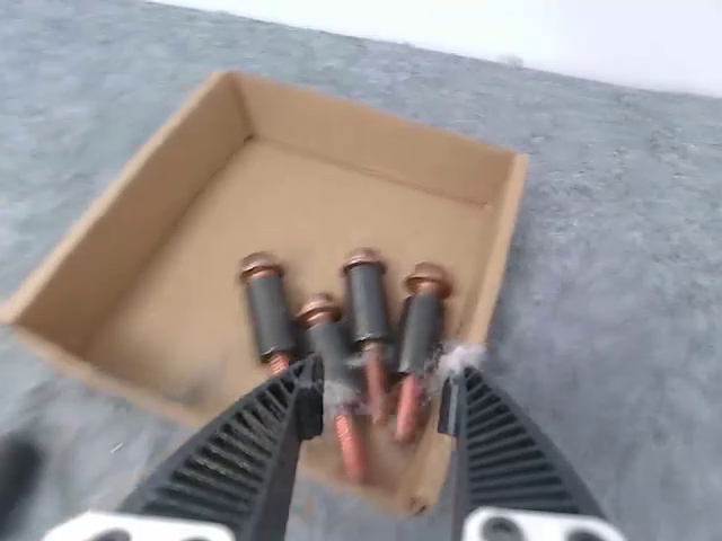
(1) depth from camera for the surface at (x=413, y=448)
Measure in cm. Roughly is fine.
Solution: Estimated at 19 cm.
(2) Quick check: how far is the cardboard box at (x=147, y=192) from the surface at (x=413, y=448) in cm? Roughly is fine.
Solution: About 15 cm apart.
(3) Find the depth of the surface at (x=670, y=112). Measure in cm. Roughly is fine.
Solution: Looks like 30 cm.
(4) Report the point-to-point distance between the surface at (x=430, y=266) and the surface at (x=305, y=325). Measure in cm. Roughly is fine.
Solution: I'd say 6 cm.
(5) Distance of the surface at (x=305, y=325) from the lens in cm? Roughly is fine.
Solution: It's 20 cm away.
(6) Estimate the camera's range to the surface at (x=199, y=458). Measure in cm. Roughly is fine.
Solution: That's 9 cm.
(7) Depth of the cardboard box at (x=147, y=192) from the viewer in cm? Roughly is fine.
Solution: It's 21 cm away.
